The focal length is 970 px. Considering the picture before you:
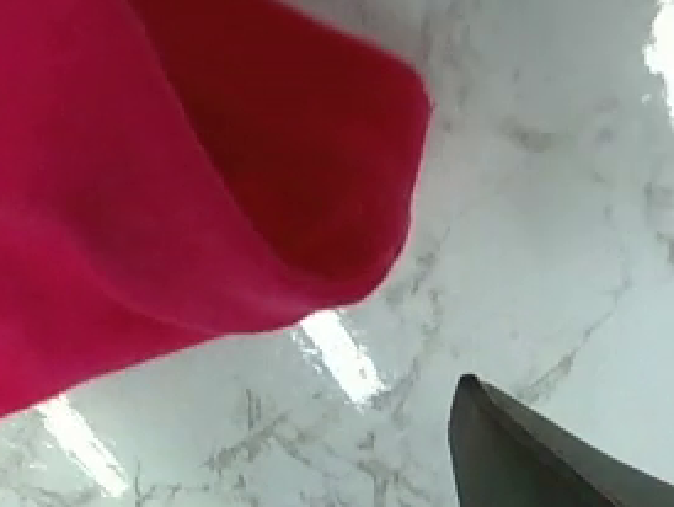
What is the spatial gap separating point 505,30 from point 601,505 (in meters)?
0.090

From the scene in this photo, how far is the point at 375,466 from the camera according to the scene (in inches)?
8.20

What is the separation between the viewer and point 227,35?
0.536 feet

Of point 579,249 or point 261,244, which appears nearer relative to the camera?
point 261,244

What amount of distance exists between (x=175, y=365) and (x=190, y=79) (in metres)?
0.068

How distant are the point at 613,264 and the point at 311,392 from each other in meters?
0.065

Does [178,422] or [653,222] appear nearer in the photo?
[653,222]

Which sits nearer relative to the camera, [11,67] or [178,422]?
[11,67]

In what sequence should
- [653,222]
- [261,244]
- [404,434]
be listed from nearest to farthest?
[261,244], [653,222], [404,434]

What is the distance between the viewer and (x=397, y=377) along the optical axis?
19.7 cm

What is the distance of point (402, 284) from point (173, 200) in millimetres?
51

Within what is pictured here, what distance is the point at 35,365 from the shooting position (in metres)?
0.195

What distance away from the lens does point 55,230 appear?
16.6cm

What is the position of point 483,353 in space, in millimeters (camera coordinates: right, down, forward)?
(28, 20, 192)

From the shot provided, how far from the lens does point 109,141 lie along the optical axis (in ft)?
0.528

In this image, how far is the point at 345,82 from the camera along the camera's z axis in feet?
0.540

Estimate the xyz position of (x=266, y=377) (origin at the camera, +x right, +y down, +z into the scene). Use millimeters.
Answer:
(-15, 26, 202)

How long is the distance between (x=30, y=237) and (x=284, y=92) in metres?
0.053

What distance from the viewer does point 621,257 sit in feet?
0.587

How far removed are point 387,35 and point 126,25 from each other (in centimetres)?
4.4

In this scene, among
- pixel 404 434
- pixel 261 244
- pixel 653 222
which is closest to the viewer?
pixel 261 244

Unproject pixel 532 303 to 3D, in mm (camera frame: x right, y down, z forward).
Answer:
(36, 10, 186)

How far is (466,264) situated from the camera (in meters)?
0.184
